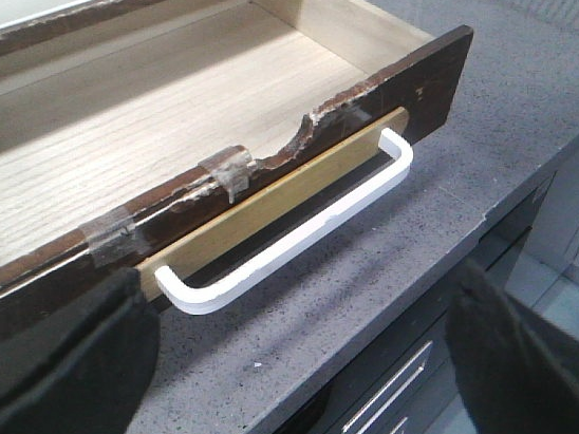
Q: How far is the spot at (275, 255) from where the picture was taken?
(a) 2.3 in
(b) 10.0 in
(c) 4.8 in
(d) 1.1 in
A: b
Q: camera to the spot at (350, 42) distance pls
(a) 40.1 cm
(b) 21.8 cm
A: a
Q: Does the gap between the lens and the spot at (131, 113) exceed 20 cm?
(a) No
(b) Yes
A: b
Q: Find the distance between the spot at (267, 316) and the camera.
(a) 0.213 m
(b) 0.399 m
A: b
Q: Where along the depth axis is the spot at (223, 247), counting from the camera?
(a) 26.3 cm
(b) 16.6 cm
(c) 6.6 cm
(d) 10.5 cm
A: a
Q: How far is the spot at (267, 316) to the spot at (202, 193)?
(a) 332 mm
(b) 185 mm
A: b
